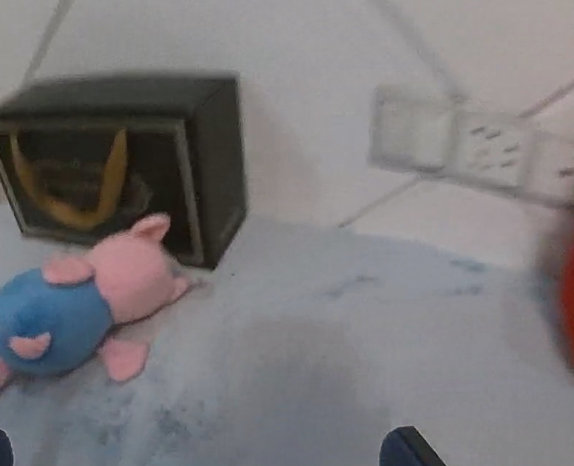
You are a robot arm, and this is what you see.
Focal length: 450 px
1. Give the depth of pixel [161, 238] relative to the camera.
0.427 m.
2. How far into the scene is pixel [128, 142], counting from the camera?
0.373 m.
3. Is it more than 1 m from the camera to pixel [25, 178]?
No.
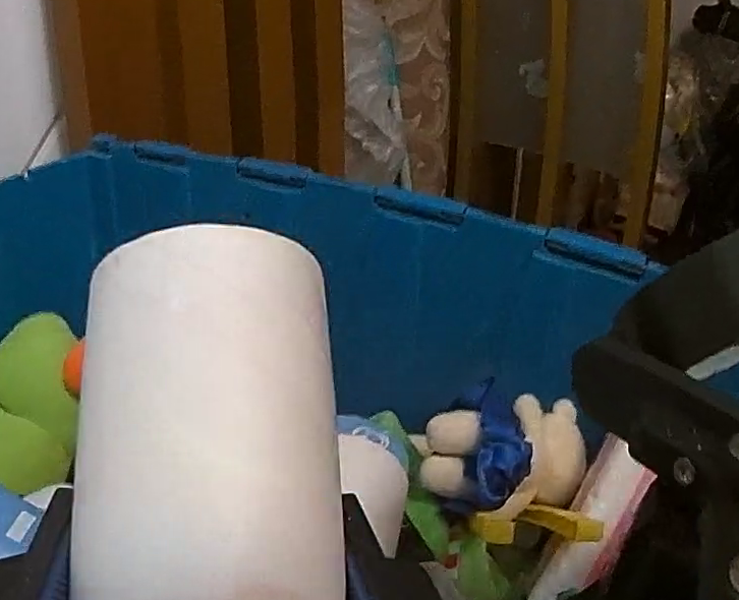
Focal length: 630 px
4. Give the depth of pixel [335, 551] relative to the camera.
0.091 m.
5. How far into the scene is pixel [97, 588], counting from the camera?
0.076 m.
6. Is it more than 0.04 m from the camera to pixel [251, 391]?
Yes.
